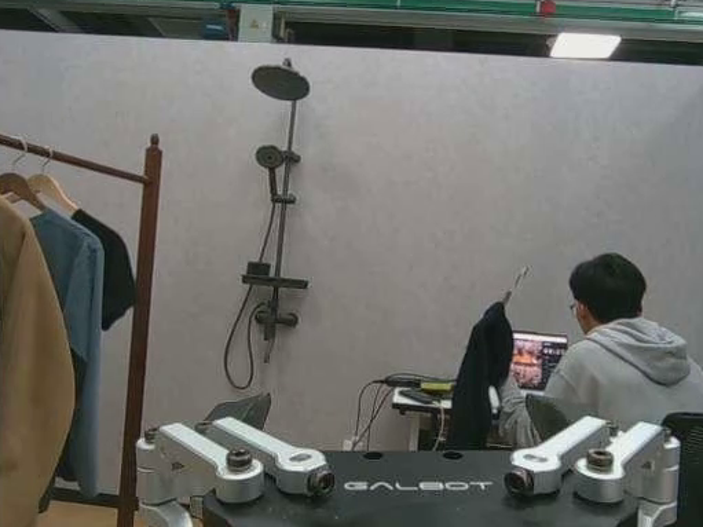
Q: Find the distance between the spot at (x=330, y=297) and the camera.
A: 243.4 centimetres
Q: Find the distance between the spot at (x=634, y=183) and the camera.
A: 228.8 centimetres
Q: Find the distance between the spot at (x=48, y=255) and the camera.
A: 129.5 centimetres
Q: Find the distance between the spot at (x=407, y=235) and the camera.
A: 240.2 centimetres
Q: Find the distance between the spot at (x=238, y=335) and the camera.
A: 247.7 centimetres
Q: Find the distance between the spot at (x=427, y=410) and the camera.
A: 184.1 centimetres
